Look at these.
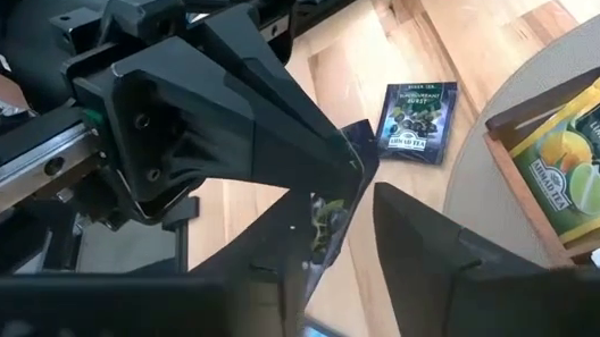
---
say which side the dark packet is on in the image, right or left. right
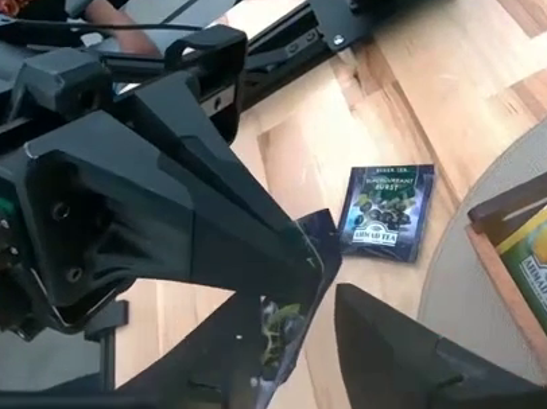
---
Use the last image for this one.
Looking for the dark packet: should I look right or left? right
